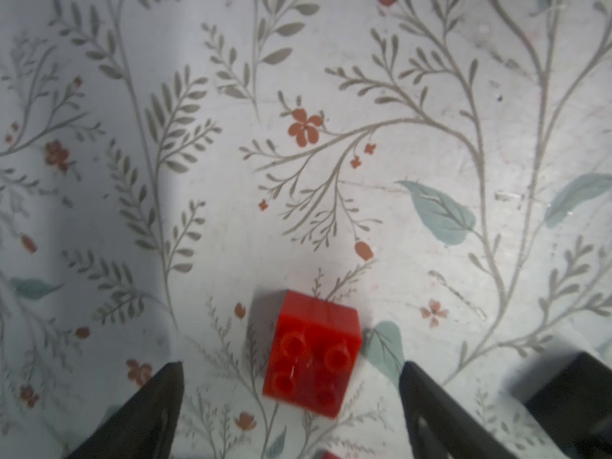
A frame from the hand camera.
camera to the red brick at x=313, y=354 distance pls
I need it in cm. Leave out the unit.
9.6
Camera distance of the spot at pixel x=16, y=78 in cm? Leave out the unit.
10.3
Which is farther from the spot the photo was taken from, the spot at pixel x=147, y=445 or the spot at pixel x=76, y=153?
spot at pixel x=76, y=153
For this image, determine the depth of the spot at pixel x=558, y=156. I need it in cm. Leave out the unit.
9.4
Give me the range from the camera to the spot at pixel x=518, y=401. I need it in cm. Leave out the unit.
11.4
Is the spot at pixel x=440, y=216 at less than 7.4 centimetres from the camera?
no
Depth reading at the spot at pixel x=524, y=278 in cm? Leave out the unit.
10.4
